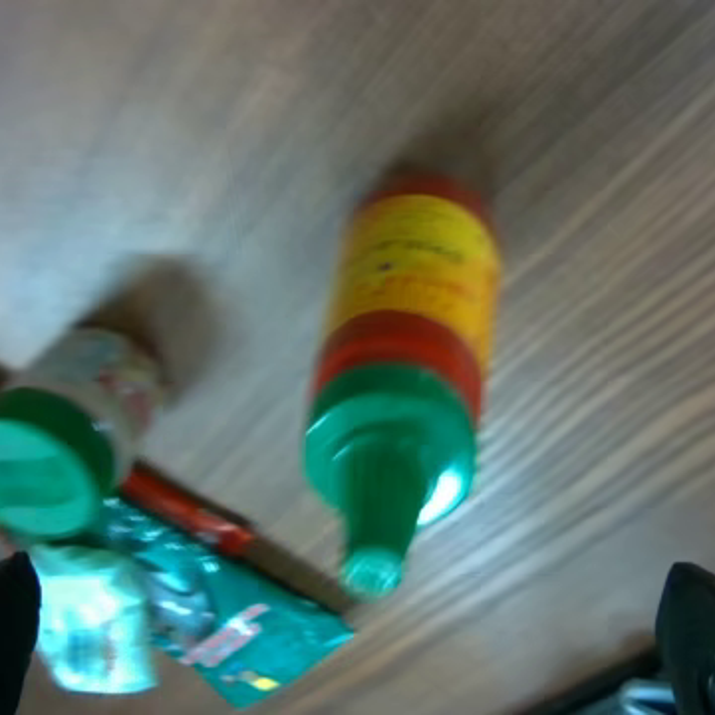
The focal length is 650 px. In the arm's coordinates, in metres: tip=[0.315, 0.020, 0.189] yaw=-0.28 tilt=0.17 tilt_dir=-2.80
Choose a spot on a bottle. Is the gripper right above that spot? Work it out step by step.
Bottle: pixel (404, 356)
Going straight down, the gripper lands at: (382, 399)
Error right in the image ~ 0.004 m
Error up in the image ~ 0.002 m
Image right, in the arm's axes = (cos(yaw), sin(yaw)) = (cos(-0.28), sin(-0.28)) = (0.961, -0.276)
Image up, in the arm's axes = (-sin(yaw), cos(yaw)) = (0.276, 0.961)
Move = error right * image right + error up * image up = 0.004 * (0.961, -0.276) + 0.002 * (0.276, 0.961) = (0.004, 0.001) m
New position = tip + move = (0.315, 0.020) + (0.004, 0.001) = (0.319, 0.021) m
Distance to move = sqrt(0.004**2 + 0.001**2) = 0.004 m
Lined up (within 0.02 m)? 0.004 < 0.02, so yes
